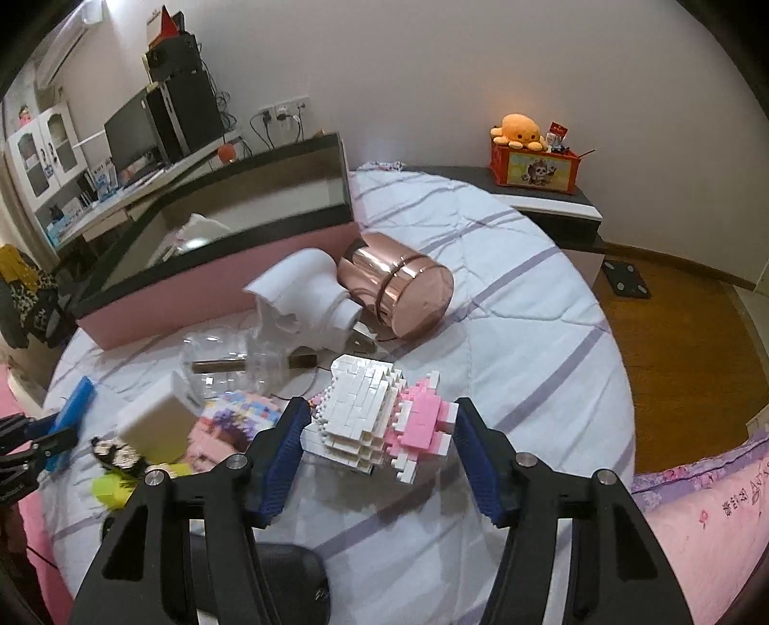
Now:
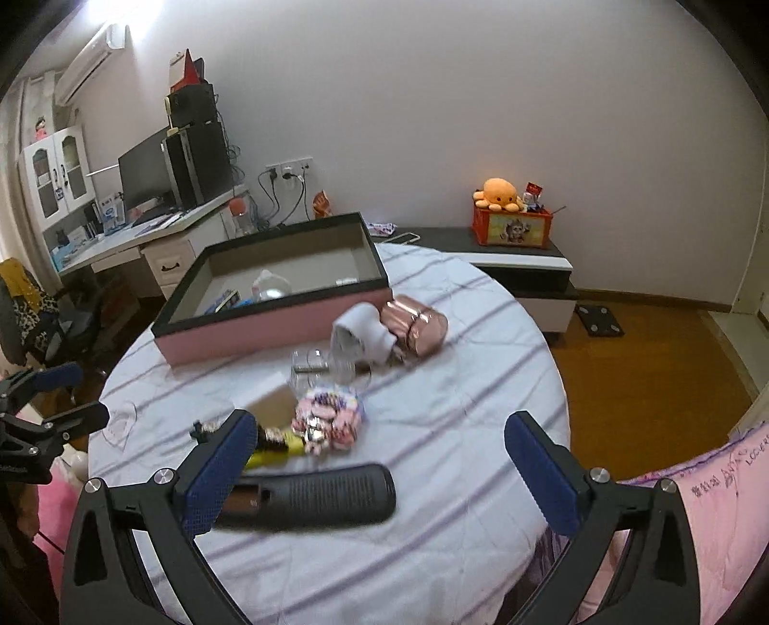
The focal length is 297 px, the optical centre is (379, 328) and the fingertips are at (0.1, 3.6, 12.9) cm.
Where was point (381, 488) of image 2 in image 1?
[299, 596]
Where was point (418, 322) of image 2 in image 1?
[397, 281]
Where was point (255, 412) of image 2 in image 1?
[130, 439]
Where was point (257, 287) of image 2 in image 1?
[182, 238]
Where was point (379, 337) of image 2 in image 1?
[327, 308]
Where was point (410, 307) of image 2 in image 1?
[388, 254]
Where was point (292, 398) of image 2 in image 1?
[189, 416]
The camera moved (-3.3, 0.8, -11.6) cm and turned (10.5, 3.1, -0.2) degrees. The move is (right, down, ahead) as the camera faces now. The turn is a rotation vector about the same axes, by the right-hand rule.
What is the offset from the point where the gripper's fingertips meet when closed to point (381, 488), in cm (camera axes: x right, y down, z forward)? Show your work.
Match in image 1: (299, 596)
Lens distortion: too large to triangulate
Estimated depth ≈ 16.8 cm
Right of the camera ≈ 0.1 cm
Down from the camera ≈ 10.1 cm
From the fingertips = (right, down, depth) − fingertips = (0.1, 10.1, 16.8) − (0.1, 3.6, 12.9) = (0.0, 6.5, 3.9) cm
Between the fingers? no
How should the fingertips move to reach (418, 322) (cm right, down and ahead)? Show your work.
Match in image 1: (397, 281)
Lens distortion: small
Without the rotation = (397, 281) rotated by (-10.5, -3.1, 0.2) degrees = (381, 336)
Parallax in x = 381 − 418 = -37 px
Pixels from centre = 381 − 379 = 2 px
Depth = (focal length × move right − pixels from centre × move ahead) ÷ parallax = (297 × (-3.3) − 2 × (-11.6)) ÷ (-37) = (-980.1 − (-23.2)) ÷ (-37) = -956.9 ÷ (-37) = 25.9 cm
Right of the camera = (x − centre x) × depth ÷ focal length = (418 − 379) × 25.9 ÷ 297 = 3.4 cm
Down from the camera = (y − centre y) × depth ÷ focal length = (322 − 328) × 25.9 ÷ 297 = -0.5 cm
From the fingertips = (right, down, depth) − fingertips = (3.4, -0.5, 25.9) − (0.1, 3.6, 12.9) = (3.3, -4.1, 13.0) cm
Between the fingers? no
